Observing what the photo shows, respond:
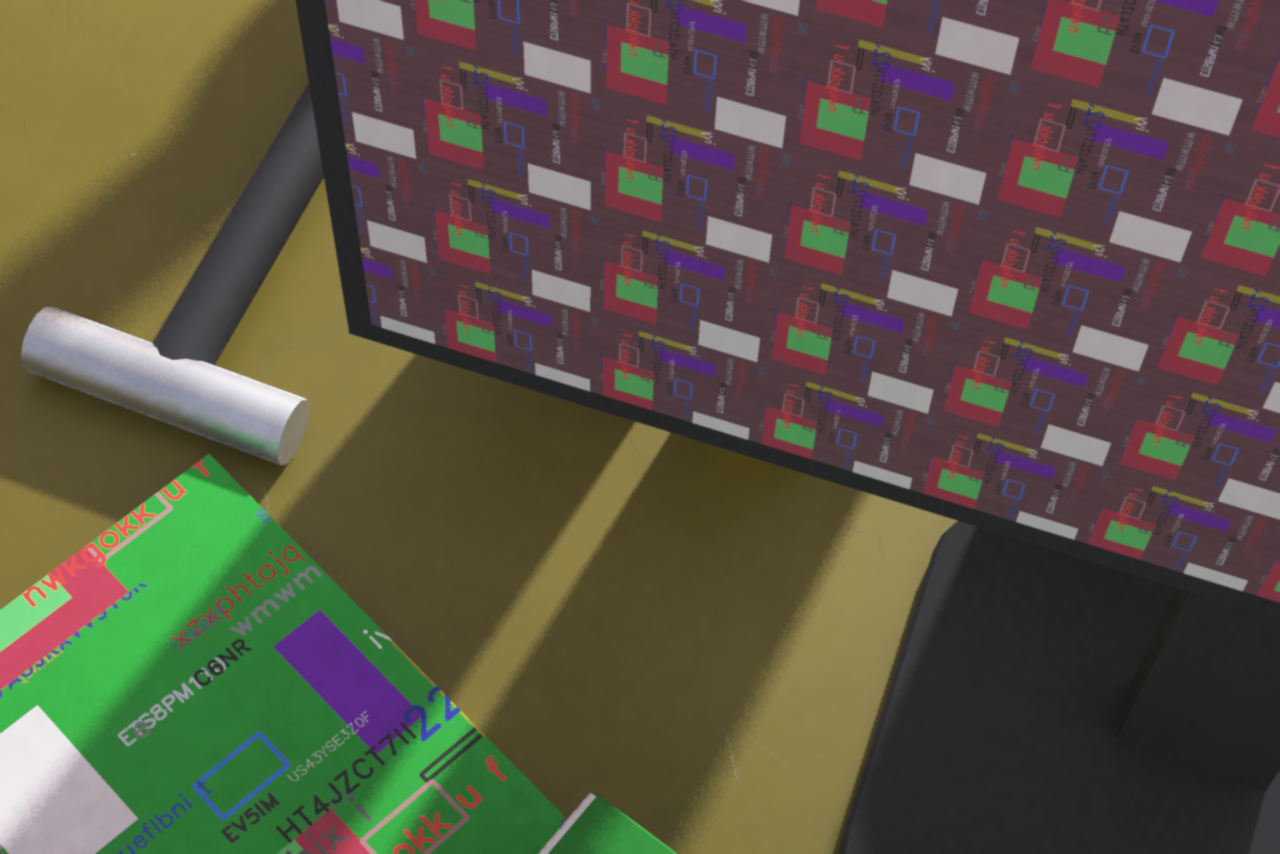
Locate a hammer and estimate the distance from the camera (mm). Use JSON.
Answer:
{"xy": [202, 320], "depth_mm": 921}

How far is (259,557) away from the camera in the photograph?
0.885m

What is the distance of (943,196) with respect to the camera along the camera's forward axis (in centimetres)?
60.6

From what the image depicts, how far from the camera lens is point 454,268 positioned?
715 millimetres

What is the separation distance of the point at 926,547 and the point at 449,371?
19.9 centimetres

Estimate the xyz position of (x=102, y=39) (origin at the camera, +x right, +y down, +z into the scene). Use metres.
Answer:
(-0.230, -0.166, 1.021)

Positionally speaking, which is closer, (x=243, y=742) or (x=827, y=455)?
(x=827, y=455)

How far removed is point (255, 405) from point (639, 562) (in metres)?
0.157

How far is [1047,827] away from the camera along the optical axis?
2.754 feet

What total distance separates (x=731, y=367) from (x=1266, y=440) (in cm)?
15.7

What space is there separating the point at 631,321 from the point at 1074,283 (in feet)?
0.477

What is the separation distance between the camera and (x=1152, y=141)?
0.562 m

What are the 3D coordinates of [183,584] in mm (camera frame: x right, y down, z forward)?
(-168, 58, 878)

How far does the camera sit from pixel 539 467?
0.920 m

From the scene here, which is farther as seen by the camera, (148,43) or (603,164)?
(148,43)

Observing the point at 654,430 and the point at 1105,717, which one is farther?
the point at 654,430

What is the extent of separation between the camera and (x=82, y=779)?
2.754 feet

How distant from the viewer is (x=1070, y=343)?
0.641 meters
